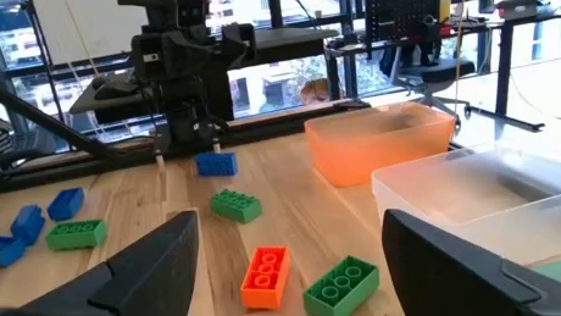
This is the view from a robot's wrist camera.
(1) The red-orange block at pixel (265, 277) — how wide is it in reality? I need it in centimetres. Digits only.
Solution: 3.6
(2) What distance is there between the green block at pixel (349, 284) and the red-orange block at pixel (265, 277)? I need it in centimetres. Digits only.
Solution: 7.4
